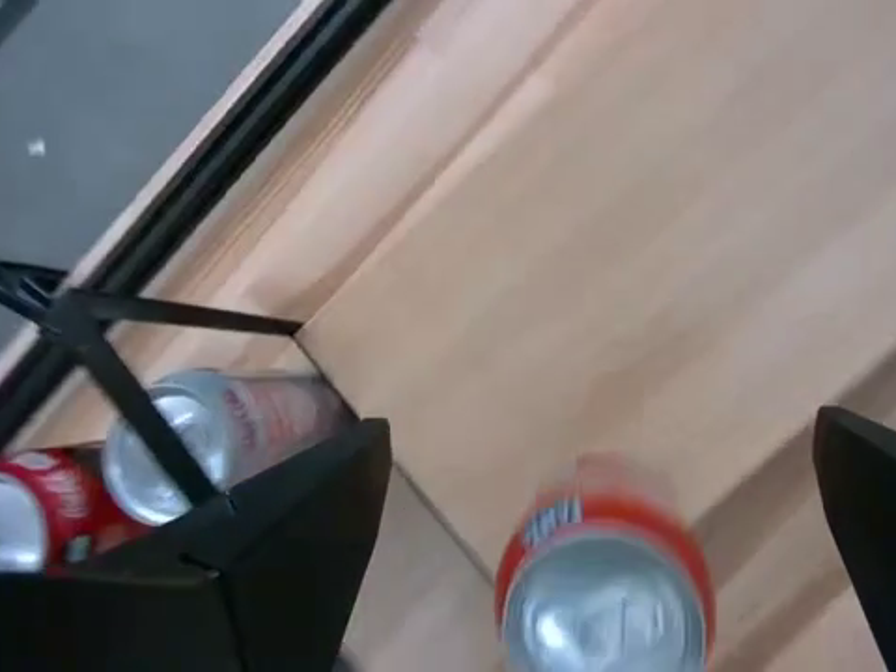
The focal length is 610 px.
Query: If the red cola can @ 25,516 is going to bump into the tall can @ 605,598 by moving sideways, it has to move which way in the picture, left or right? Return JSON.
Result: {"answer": "right"}
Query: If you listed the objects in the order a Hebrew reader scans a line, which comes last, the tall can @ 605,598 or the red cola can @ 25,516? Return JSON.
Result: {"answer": "the red cola can"}
